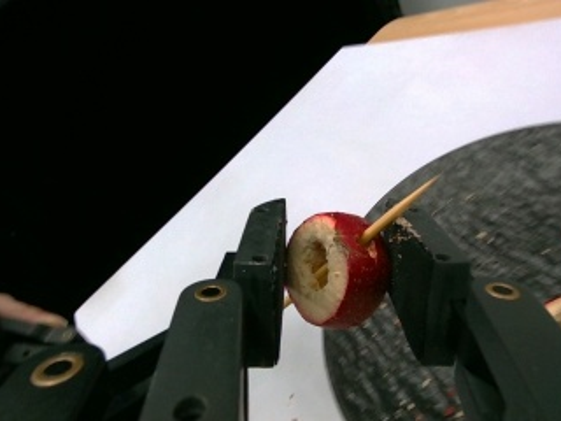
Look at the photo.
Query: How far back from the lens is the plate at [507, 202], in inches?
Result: 8.2 inches
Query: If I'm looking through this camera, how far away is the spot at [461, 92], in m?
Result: 0.322 meters
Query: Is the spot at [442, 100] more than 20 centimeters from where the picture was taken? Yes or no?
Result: Yes
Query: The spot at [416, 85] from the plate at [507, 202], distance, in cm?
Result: 20.6 centimeters
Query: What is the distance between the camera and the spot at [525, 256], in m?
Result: 0.184 meters
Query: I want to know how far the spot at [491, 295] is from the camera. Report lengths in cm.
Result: 6.5 centimeters
